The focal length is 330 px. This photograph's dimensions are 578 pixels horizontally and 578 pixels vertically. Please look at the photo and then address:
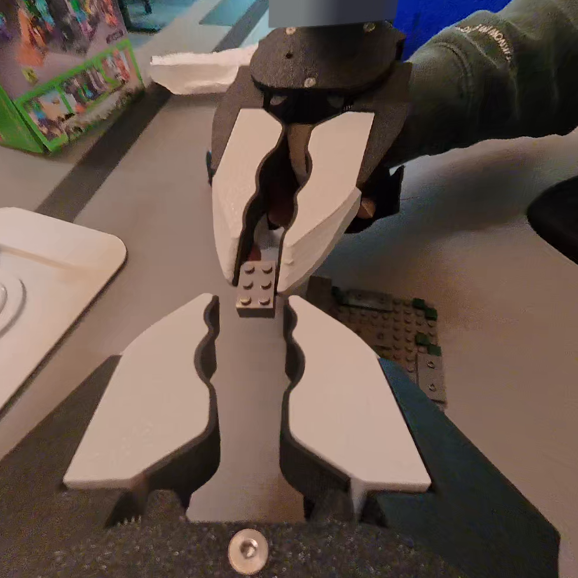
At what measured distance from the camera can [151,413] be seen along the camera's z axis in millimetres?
70

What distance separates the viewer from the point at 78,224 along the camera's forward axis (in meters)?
0.308

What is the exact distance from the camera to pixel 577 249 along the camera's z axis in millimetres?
303

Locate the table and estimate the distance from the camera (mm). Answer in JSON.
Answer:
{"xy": [500, 354], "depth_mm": 245}

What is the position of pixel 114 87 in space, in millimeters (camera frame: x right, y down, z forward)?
(-226, -253, 432)

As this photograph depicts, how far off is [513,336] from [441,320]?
0.160ft

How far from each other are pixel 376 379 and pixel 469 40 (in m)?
0.264

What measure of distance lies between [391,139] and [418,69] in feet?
0.421

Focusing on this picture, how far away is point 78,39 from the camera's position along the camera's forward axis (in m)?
0.380

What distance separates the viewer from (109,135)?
410 millimetres

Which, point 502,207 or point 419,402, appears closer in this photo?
point 419,402

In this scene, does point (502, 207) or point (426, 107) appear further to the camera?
point (502, 207)

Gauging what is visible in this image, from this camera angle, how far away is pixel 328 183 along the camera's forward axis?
15.4 cm

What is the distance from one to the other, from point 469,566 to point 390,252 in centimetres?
27.0

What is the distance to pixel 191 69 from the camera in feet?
1.444

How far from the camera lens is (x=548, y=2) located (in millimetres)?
259

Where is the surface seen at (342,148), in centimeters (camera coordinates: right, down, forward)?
(2.3, -6.2, 16.1)
